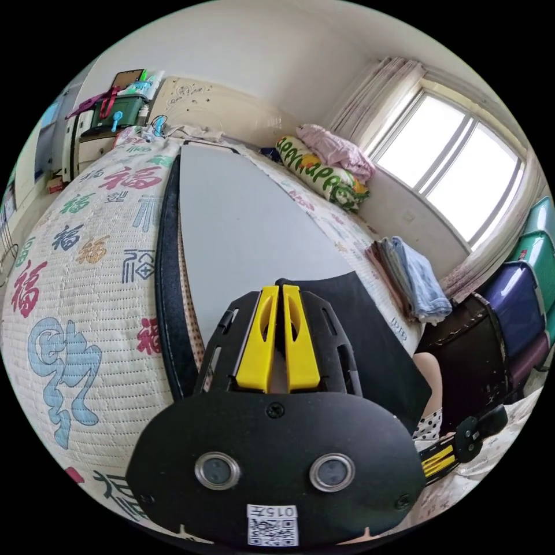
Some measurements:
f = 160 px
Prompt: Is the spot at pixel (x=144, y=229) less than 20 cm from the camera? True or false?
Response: False

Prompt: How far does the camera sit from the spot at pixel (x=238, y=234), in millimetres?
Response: 463

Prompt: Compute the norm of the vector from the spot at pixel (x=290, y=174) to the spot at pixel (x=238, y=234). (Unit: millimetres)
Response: 1749

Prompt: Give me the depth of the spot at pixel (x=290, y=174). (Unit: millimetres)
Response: 1726

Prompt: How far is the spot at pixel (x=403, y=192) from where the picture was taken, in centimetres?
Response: 151.6

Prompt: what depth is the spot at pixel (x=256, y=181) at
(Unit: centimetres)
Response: 86.1

